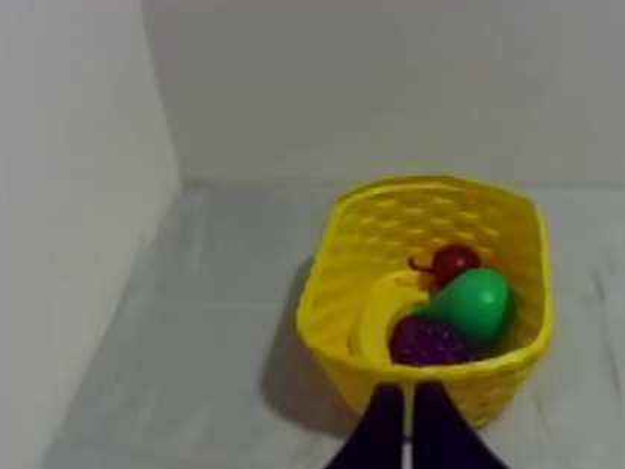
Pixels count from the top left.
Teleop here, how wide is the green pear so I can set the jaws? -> Something like 64 mm.
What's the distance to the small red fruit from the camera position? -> Maybe 561 mm.
